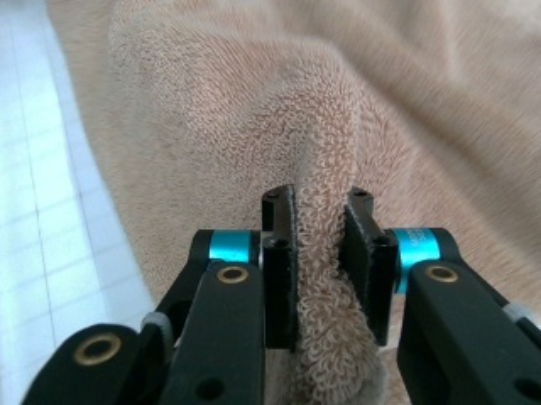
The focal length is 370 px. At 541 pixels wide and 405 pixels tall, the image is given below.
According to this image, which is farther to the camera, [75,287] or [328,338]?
[75,287]

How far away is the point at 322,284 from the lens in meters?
0.095

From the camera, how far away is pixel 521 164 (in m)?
0.180

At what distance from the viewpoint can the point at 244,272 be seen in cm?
7.2

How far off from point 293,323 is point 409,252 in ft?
0.103

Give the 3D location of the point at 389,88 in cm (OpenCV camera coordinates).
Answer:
(7.1, -6.8, 21.8)

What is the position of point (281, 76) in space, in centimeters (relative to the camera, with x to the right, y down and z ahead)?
(0.5, -5.4, 15.9)

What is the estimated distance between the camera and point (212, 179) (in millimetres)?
163

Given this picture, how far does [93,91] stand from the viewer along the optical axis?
8.72 inches

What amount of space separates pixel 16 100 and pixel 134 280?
168mm

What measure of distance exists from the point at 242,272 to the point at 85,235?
0.150 metres

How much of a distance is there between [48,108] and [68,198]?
8.0 cm

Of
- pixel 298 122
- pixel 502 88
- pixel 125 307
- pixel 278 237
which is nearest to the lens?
pixel 278 237

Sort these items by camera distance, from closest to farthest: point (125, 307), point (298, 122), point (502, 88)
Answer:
point (298, 122), point (125, 307), point (502, 88)

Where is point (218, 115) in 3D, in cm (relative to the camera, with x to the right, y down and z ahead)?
(-2.3, -3.9, 16.5)

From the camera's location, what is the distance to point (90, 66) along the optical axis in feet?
0.766

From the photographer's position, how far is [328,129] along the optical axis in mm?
126

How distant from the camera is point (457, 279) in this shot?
0.066 m

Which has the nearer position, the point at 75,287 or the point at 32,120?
the point at 75,287

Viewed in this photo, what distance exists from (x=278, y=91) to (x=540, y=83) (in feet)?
0.602

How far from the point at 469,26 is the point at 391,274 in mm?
250

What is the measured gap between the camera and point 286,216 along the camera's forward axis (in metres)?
0.090

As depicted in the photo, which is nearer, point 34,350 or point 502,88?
point 34,350
